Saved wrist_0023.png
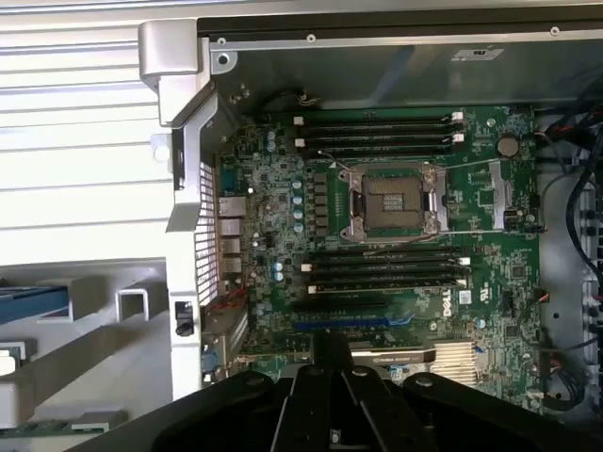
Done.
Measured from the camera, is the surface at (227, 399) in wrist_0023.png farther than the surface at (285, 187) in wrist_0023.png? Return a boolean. false
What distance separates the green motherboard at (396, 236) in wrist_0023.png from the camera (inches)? around 14.1 inches
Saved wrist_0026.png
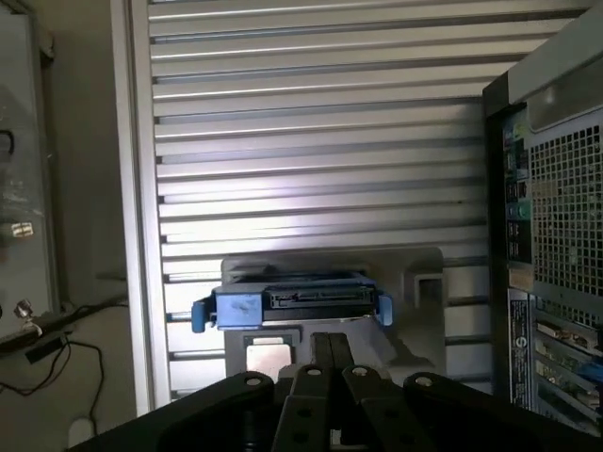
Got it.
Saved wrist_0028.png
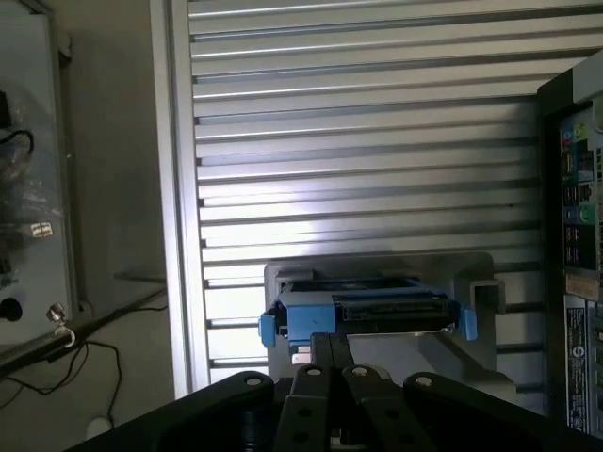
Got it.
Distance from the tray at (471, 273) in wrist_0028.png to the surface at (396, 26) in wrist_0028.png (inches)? around 9.7 inches
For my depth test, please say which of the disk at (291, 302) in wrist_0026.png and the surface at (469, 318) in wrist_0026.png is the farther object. the surface at (469, 318) in wrist_0026.png
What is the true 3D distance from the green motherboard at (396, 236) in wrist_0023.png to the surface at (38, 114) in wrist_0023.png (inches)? around 15.0 inches
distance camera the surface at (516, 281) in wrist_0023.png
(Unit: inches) around 14.2 inches
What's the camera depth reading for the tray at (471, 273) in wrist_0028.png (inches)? around 13.8 inches
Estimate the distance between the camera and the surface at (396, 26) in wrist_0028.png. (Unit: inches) around 13.8 inches
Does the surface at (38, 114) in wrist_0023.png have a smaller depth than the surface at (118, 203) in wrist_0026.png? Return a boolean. true
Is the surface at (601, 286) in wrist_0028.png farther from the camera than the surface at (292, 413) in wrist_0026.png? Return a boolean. true
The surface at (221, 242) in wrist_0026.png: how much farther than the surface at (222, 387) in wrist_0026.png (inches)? around 10.8 inches
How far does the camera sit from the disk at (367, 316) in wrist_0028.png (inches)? around 8.0 inches
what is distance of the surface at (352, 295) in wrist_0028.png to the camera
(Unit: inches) around 9.1 inches
